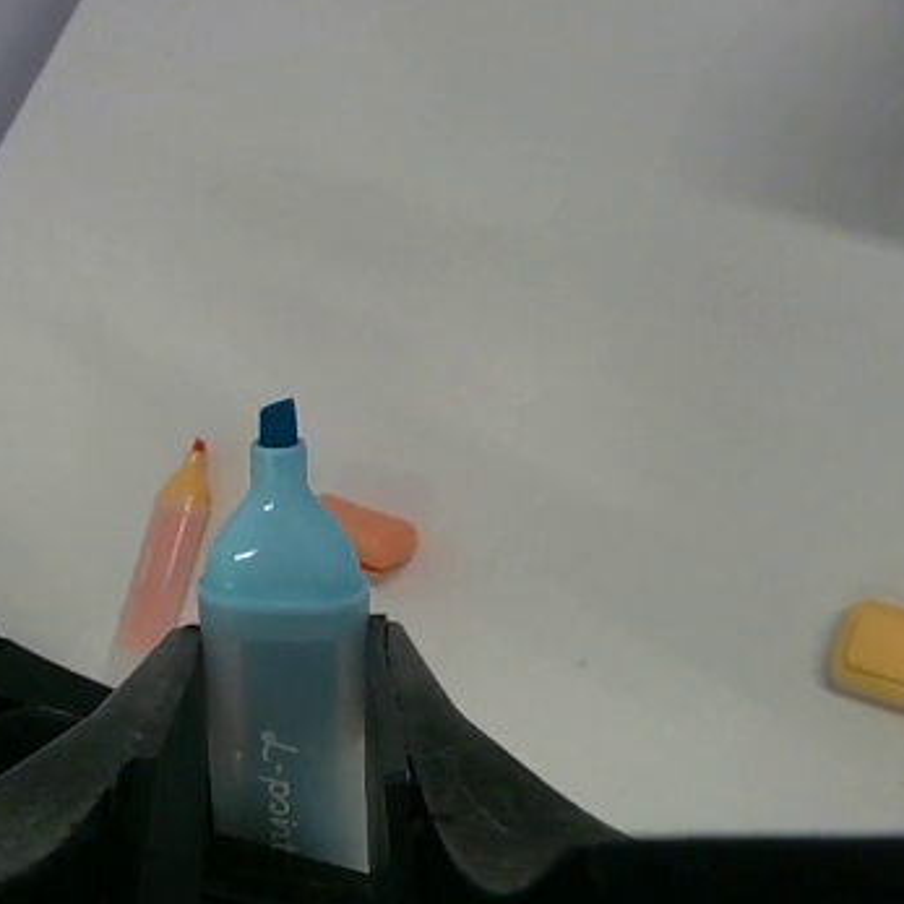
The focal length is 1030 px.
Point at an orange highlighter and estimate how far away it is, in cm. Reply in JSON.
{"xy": [178, 522], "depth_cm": 40.5}
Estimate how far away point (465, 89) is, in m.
0.40
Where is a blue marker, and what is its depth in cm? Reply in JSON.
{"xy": [282, 587], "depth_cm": 13.6}
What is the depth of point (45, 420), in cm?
48.2
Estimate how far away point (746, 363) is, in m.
0.31
